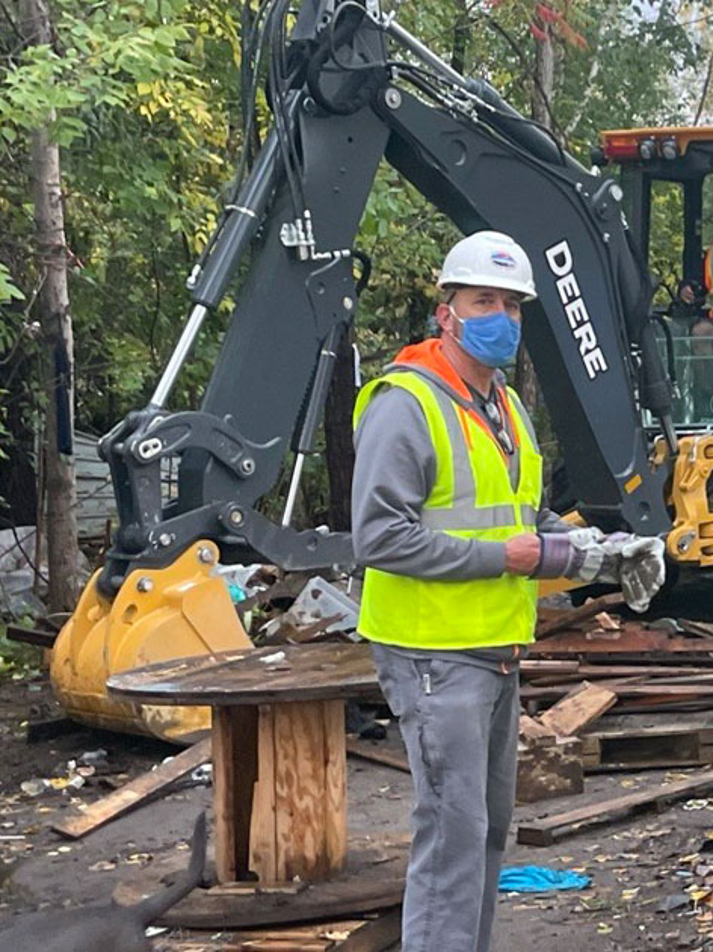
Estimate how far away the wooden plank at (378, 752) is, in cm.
870.3
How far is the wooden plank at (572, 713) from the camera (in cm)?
860.9
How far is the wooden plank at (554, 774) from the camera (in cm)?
800.8
